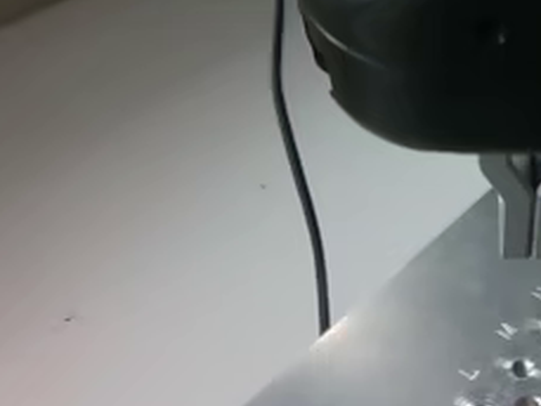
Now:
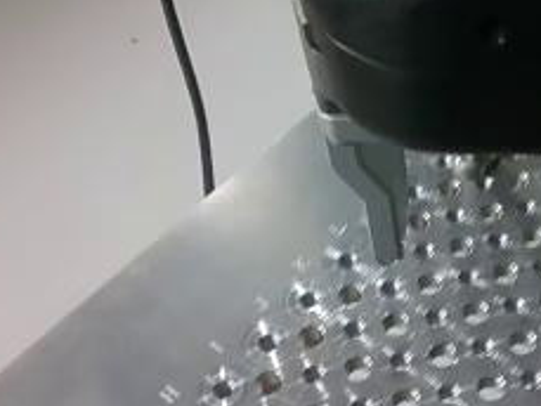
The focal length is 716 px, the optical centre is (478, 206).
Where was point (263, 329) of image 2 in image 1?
out of view
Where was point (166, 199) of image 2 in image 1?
[284, 339]
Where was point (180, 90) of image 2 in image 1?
[303, 232]
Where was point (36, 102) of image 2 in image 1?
[171, 247]
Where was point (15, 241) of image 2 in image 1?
[140, 384]
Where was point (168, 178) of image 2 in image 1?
[288, 318]
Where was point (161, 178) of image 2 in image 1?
[281, 318]
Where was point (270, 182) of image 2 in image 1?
[389, 318]
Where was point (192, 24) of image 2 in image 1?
[316, 170]
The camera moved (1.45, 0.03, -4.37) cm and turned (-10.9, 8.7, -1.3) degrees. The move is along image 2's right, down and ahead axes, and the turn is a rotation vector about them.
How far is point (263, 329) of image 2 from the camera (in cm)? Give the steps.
Match in image 1: out of view, so can't triangulate
Depth by eye ~ 24.6 cm
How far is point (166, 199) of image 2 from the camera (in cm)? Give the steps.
Match in image 1: (284, 339)
Lens distortion: small
With the camera's turn undone = (284, 339) rotated by (10.9, -8.7, 1.3) degrees = (164, 199)
Disparity in x = 164 - 166 = -2 px, too small to triangulate
Depth by eye ~ 112.5 cm
